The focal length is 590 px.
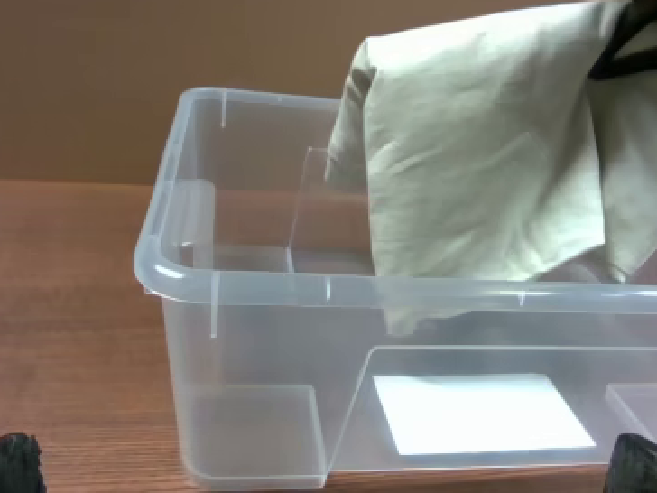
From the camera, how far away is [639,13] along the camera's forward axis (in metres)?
0.314

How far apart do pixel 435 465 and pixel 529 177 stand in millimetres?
178

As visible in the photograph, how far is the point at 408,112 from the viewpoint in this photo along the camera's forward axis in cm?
34.0

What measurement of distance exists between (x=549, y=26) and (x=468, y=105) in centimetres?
6.3

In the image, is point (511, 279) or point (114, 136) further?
point (114, 136)

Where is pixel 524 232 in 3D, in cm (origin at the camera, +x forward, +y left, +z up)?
(35.9, -12.0, 0.9)

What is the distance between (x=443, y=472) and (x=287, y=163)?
25.7cm

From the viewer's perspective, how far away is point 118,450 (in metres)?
0.304

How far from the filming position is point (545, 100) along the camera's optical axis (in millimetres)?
345

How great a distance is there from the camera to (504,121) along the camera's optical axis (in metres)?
0.344

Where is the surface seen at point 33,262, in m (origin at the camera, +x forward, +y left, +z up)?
(0.449, 0.227, -0.013)

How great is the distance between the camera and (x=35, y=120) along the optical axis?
551 mm

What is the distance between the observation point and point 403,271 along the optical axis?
0.343 m

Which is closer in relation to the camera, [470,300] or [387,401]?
[470,300]

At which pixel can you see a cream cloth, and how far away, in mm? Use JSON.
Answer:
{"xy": [471, 147], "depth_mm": 345}

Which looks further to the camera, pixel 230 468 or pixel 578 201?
pixel 578 201

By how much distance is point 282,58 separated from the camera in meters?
0.561

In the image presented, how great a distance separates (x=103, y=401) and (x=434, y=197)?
22.4 cm
